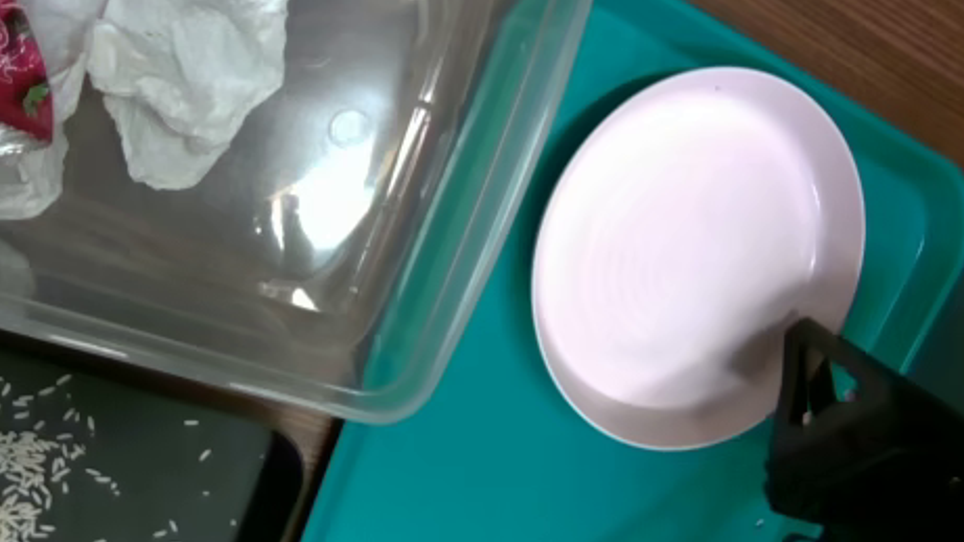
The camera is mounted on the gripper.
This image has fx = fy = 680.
Say the depth of the white plate at pixel (701, 239). Give it in metres. Answer: 0.347 metres.
Please check if the white plate at pixel (701, 239)'s width goes beyond 0.4 metres. Write 1 for yes and 0 for no. Answer: 0
